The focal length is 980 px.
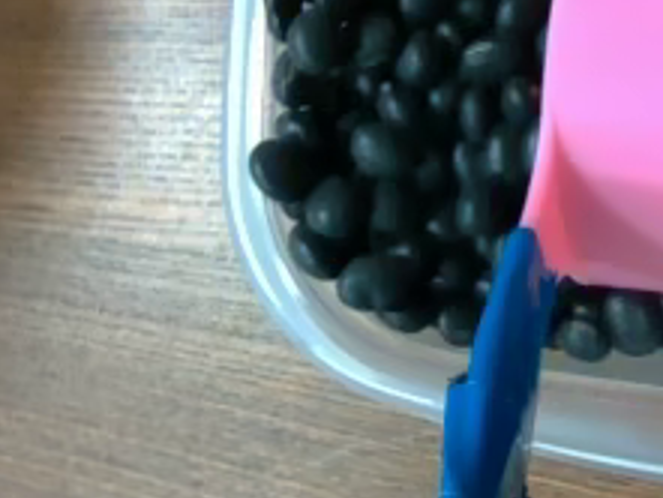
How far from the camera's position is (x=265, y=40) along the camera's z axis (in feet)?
0.514

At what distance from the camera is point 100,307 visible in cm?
26.6

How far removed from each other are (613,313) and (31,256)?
18.1 centimetres

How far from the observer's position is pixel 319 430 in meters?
0.235

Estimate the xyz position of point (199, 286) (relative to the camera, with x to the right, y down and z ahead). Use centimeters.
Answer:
(-3.2, 1.0, 25.2)

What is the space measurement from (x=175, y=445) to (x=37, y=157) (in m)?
0.087

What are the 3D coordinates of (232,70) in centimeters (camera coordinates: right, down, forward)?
(-1.5, -2.8, 15.9)

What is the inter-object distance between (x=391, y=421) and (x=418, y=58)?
0.105 meters

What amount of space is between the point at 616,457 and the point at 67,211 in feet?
0.592

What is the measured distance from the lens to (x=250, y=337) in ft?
0.803

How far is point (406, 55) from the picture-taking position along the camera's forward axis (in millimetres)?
147

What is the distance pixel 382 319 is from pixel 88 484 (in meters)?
0.148

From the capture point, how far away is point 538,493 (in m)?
0.208

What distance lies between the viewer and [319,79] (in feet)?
0.491

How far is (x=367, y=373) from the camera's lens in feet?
0.489

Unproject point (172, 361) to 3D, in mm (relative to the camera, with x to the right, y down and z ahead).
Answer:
(-39, 29, 255)

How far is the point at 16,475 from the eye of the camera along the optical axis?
279 mm
